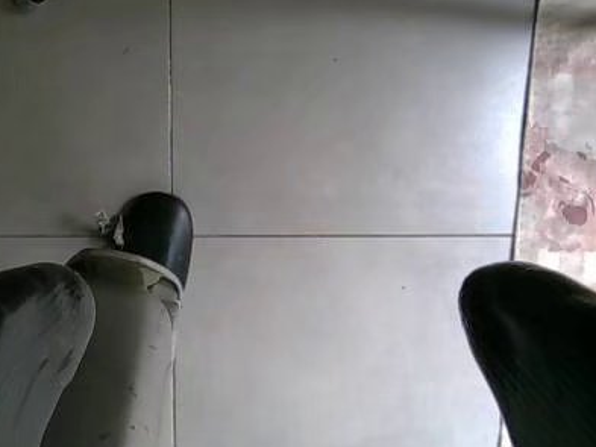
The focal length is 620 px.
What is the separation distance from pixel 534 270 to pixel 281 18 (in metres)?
0.540

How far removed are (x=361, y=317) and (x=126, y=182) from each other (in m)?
0.278

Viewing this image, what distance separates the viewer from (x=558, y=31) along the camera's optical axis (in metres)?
0.638

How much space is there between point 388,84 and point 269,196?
0.161 metres

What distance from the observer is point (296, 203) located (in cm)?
62.5

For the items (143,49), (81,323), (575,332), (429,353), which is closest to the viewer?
(575,332)

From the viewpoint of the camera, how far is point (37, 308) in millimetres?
79

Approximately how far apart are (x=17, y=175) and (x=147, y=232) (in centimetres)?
14.6

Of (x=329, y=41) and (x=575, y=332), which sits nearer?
(x=575, y=332)

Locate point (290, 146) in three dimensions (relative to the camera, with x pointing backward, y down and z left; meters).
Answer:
(-0.616, -0.076, 0.008)

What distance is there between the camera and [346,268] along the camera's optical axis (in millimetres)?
641

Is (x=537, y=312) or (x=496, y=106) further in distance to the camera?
(x=496, y=106)

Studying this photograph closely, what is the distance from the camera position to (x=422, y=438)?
673mm

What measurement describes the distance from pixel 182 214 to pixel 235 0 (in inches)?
8.33

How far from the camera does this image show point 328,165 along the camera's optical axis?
2.047ft

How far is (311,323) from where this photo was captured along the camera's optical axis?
0.644 metres

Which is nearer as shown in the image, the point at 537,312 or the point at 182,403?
the point at 537,312

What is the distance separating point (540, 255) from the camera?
66.9 centimetres

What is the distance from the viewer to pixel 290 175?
62.0 centimetres

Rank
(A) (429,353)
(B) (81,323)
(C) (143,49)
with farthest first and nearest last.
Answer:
(A) (429,353)
(C) (143,49)
(B) (81,323)

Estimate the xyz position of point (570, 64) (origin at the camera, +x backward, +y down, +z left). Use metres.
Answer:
(-0.645, -0.158, -0.270)

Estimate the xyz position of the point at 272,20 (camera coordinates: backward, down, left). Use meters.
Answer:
(-0.593, -0.195, 0.026)
